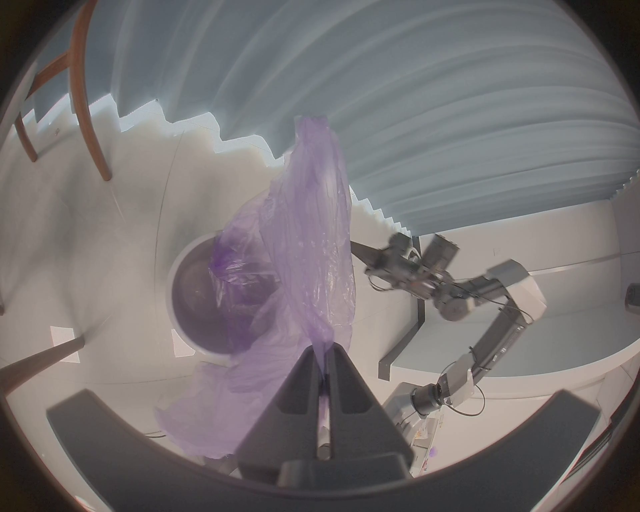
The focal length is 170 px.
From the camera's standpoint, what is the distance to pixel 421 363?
952mm

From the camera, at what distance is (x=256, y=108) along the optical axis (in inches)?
15.15

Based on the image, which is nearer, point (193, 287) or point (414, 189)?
point (193, 287)

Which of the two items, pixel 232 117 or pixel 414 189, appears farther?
pixel 414 189

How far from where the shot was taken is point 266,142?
58.7 cm

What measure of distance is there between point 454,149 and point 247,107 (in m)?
0.85

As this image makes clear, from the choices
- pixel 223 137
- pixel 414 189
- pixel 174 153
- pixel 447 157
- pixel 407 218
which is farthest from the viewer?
pixel 407 218

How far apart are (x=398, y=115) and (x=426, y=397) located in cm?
85.3

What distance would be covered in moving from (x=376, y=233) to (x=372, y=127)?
2.707 feet

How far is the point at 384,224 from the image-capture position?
137.0 centimetres

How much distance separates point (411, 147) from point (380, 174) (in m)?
0.26

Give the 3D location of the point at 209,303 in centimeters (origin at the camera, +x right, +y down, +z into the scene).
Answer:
(-30.8, 13.1, 42.2)

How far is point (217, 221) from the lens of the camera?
47.7cm

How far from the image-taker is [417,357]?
1046 millimetres

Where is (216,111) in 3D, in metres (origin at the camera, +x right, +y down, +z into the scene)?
(-0.340, -0.476, 0.409)

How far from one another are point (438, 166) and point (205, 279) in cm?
108.1

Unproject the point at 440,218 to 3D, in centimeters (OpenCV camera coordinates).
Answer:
(106.8, -33.7, 133.5)

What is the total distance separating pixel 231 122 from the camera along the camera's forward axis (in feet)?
1.32

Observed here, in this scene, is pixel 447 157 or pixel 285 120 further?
pixel 447 157

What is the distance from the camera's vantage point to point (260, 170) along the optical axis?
60.6 cm

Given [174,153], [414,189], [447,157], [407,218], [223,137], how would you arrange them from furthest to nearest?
[407,218], [414,189], [447,157], [223,137], [174,153]

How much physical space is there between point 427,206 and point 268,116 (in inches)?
44.63

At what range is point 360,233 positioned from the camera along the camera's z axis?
3.520 ft
